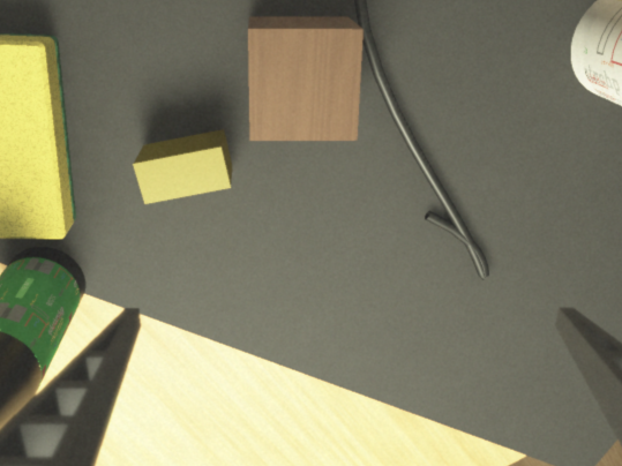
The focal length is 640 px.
How far off is point (x=465, y=293) from whoever took this picture? [cm]
Close to 42.5cm.
Camera distance of the block at pixel (x=184, y=166)? [cm]
It's roughly 33.7cm from the lens.
Can you estimate how far point (x=215, y=27) is from the block at pixel (x=184, y=166)? [cm]
It's about 7.8cm.
For this image, is the cube at pixel (x=304, y=77) less than 40cm away from the camera?
Yes
Estimate the distance between the camera and point (x=300, y=203). [cm]
Estimated at 38.9cm.
How far does point (x=424, y=103) lie from the point of view of this shot? [cm]
Maybe 36.9cm.
What's the depth to point (x=1, y=305)? [cm]
32.4cm from the camera.
Is point (x=320, y=245) farther from the camera than point (x=215, y=27), or is it the other way around?
That would be point (x=320, y=245).
